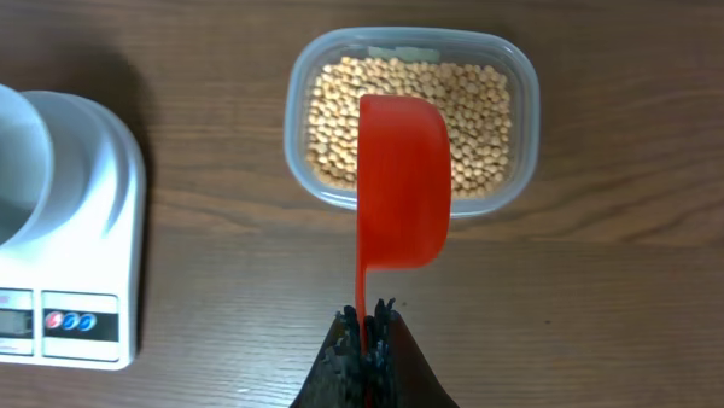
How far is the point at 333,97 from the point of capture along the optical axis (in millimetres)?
269

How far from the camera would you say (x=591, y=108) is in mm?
315

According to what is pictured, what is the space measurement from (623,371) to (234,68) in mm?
395

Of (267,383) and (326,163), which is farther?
(267,383)

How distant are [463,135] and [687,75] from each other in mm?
202

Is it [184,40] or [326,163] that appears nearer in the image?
[326,163]

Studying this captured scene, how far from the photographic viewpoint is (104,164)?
0.969 feet

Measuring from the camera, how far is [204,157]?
0.330m

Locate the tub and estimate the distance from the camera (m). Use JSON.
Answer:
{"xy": [299, 169], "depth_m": 0.251}

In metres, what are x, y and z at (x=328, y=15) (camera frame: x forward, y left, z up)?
(0.333, 0.028, 0.161)

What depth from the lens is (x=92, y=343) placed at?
307mm

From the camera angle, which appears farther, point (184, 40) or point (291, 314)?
point (184, 40)

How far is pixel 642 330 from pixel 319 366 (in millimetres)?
324

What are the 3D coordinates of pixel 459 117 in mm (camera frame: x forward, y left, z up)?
(272, -67, 60)

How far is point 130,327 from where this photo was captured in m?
0.309

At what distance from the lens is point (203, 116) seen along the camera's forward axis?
333 millimetres

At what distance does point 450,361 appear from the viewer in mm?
307

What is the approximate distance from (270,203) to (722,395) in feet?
1.220

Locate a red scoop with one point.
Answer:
(403, 180)
